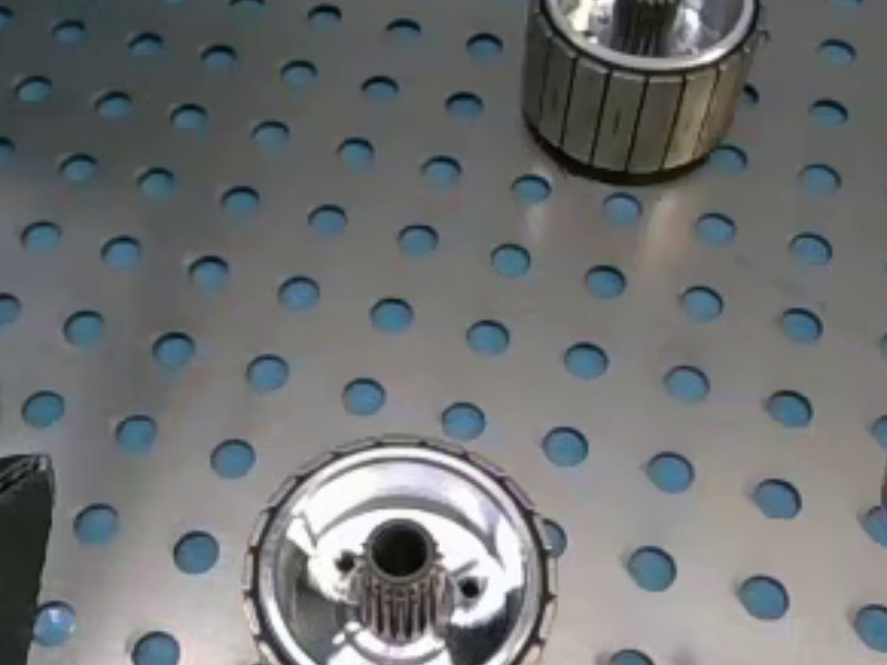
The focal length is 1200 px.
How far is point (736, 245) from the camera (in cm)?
19.4
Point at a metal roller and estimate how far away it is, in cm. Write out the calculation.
Position in the image: (644, 7)
Edge pixels: (529, 42), (747, 61)
Size in pixels = sqrt((747 - 529)**2 + (61 - 42)**2) = 219 px
Actual size ~ 3.4 cm
Depth = focal length * actual size / size in pixels = 1200 * 3.4 / 219 = 18.6 cm
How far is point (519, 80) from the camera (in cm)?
21.4
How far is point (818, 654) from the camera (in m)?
0.158
